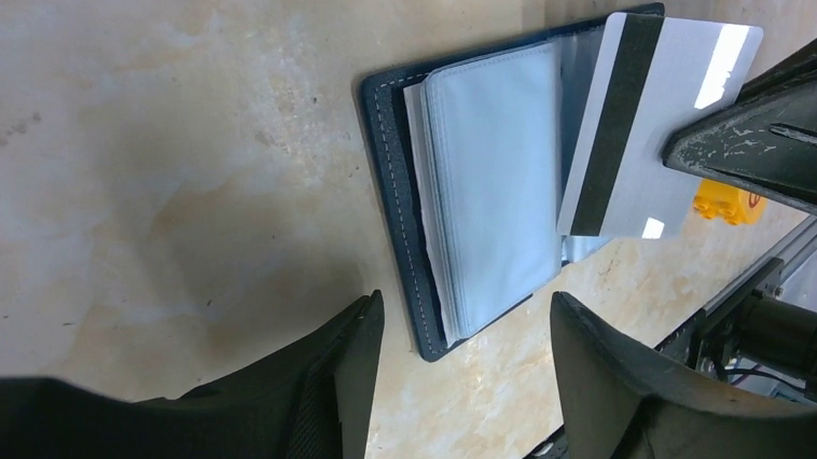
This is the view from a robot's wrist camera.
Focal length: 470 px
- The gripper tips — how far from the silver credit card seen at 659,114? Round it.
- 0.10 meters
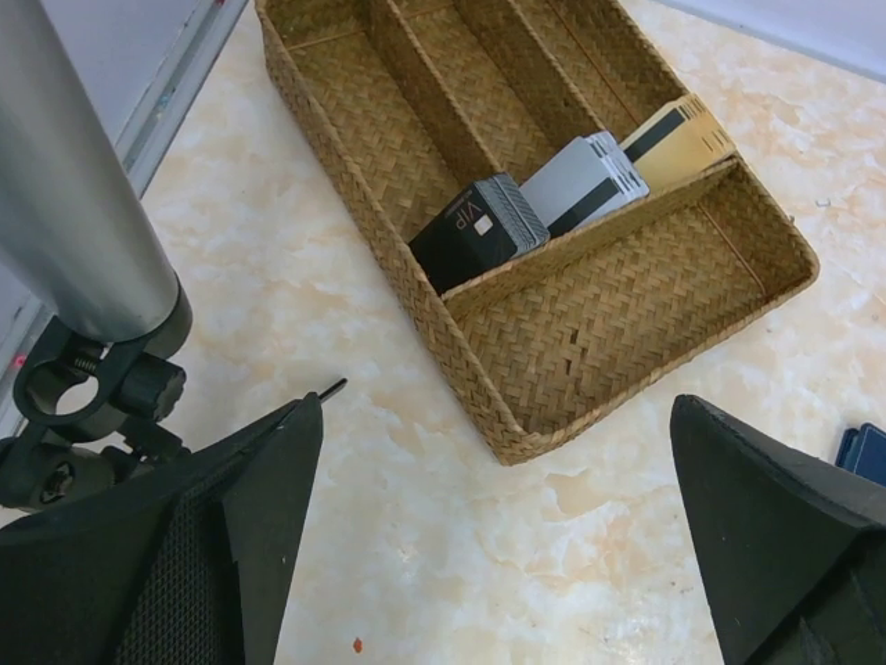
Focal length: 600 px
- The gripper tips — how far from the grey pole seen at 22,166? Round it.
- 0.11 meters
